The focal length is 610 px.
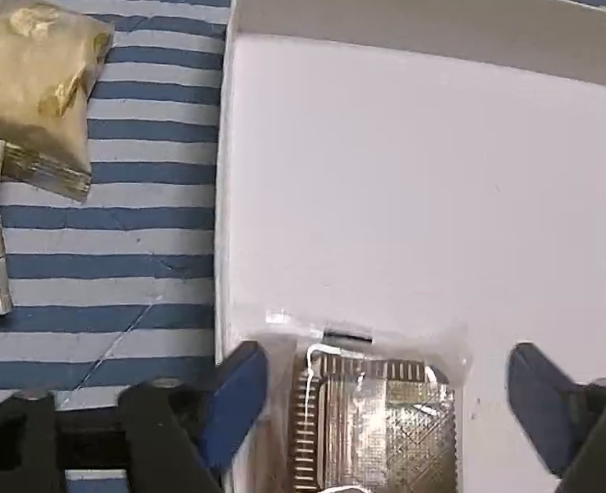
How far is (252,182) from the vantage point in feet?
0.826

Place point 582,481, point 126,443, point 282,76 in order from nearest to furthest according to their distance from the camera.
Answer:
point 582,481 < point 126,443 < point 282,76

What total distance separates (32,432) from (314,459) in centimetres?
10.0

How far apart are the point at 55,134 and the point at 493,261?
18.8 cm

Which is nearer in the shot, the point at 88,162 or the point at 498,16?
the point at 88,162

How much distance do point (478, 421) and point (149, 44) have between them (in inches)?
8.60

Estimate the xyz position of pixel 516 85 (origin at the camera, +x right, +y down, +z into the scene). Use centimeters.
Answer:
(11.5, -8.7, 31.0)

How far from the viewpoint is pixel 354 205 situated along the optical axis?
0.255 meters

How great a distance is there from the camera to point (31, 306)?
0.678 feet

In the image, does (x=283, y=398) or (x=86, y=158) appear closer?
(x=283, y=398)

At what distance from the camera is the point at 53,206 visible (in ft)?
0.746

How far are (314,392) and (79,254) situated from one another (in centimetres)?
10.5

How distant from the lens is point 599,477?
0.068 meters

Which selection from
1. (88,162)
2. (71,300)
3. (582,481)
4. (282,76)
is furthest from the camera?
(282,76)

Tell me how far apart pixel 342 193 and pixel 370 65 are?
8.0cm

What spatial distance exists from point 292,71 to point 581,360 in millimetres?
187

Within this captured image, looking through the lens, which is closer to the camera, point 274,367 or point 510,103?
point 274,367

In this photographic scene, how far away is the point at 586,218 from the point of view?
0.276 meters

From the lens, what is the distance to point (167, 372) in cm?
20.8

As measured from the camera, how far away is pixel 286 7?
0.278 metres

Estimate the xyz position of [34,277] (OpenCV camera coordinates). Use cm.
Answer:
(-10.0, 1.2, 21.2)

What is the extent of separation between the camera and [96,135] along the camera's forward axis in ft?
0.808

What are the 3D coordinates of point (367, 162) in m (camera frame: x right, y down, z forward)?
(0.028, -0.037, 0.267)
